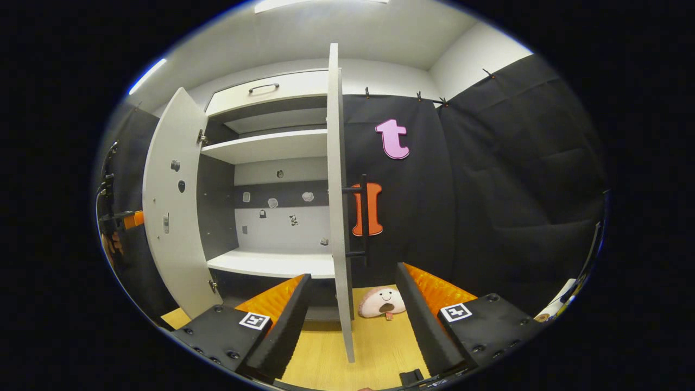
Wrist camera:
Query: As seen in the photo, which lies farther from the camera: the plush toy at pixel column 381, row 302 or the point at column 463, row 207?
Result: The farther one is the point at column 463, row 207.
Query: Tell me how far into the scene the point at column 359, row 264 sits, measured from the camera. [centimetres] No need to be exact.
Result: Depth: 86 centimeters.
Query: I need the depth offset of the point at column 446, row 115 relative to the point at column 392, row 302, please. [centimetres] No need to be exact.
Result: It's 36 centimeters deeper.
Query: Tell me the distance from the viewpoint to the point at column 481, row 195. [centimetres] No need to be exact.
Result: I'd say 72 centimeters.
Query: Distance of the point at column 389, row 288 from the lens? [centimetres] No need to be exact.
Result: It's 60 centimeters away.
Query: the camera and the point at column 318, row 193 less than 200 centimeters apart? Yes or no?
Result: yes
